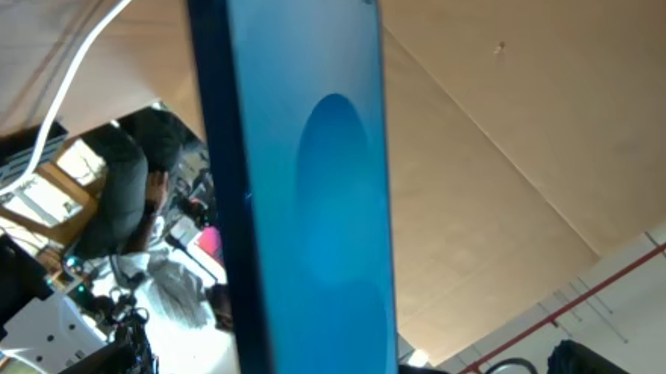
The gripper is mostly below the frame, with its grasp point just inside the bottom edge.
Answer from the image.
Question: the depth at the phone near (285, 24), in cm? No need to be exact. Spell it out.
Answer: nine centimetres

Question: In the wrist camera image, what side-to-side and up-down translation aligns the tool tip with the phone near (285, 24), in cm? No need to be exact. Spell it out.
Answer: one centimetre left / six centimetres up

